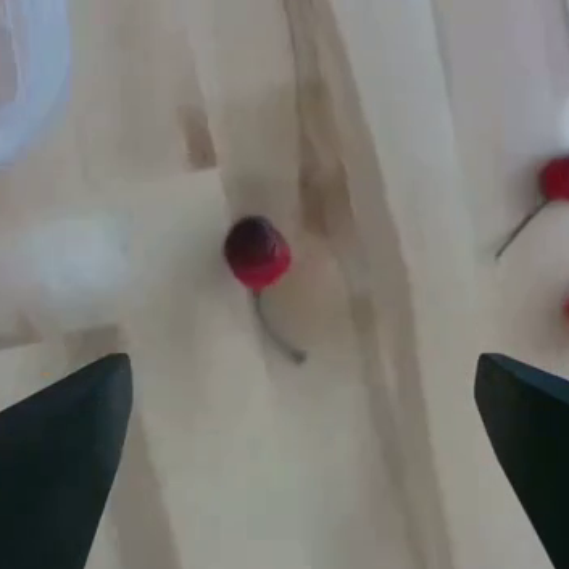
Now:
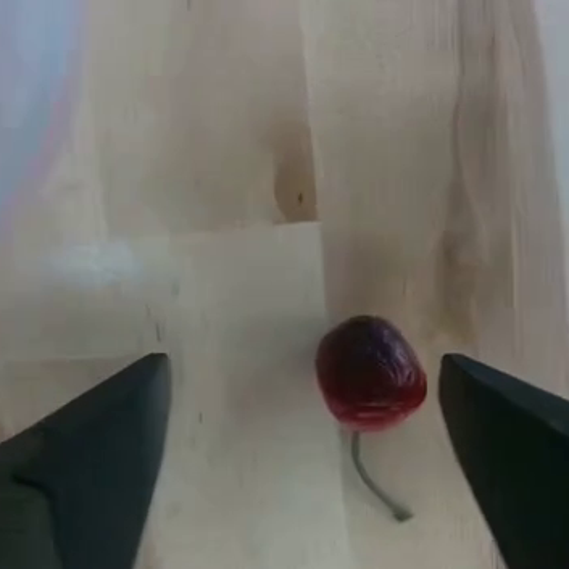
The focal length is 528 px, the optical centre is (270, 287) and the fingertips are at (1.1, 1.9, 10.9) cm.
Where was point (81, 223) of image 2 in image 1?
[66, 179]
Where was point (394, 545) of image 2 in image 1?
[295, 379]
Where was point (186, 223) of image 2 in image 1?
[131, 174]
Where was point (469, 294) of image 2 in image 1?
[322, 205]
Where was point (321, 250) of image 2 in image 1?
[221, 184]
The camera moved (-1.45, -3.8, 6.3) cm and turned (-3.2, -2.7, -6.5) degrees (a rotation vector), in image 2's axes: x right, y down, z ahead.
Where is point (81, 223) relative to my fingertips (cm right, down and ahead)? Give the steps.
In image 1: (66, 179)
Lens distortion: small
Corrected for the turn = (66, 179) rotated by (3.2, 2.7, 6.5) degrees = (106, 129)
Parallax in y = 129 − 223 = -94 px
Pixels from centre = 129 − 287 = -158 px
Depth = (focal length × move down − pixels from centre × move ahead) ÷ parallax = (528 × (-3.8) − (-158) × 6.3) ÷ (-94) = (-2006.4 − (-995.4)) ÷ (-94) = -1011 ÷ (-94) = 10.8 cm
Right of the camera = (x − centre x) × depth ÷ focal length = (81 − 270) × 10.8 ÷ 528 = -3.9 cm
Down from the camera = (y − centre y) × depth ÷ focal length = (223 − 287) × 10.8 ÷ 528 = -1.3 cm
From the fingertips = (right, down, depth) − fingertips = (-3.9, -1.3, 10.8) − (1.1, 1.9, 10.9) = (-5.0, -3.2, -0.1) cm
Would the fingertips close on that exact spot? no
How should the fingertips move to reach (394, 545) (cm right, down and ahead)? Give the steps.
In image 1: (295, 379)
Lens distortion: small
Corrected for the turn = (295, 379) rotated by (3.2, 2.7, 6.5) degrees = (311, 353)
Parallax in y = 353 − 545 = -192 px
Pixels from centre = 353 − 287 = 66 px
Depth = (focal length × move down − pixels from centre × move ahead) ÷ parallax = (528 × (-3.8) − 66 × 6.3) ÷ (-192) = (-2006.4 − 415.8) ÷ (-192) = -2422.2 ÷ (-192) = 12.6 cm
Right of the camera = (x − centre x) × depth ÷ focal length = (394 − 270) × 12.6 ÷ 528 = 3.0 cm
Down from the camera = (y − centre y) × depth ÷ focal length = (545 − 287) × 12.6 ÷ 528 = 6.2 cm
From the fingertips = (right, down, depth) − fingertips = (3.0, 6.2, 12.6) − (1.1, 1.9, 10.9) = (1.9, 4.3, 1.7) cm
Would the fingertips close on that exact spot? no
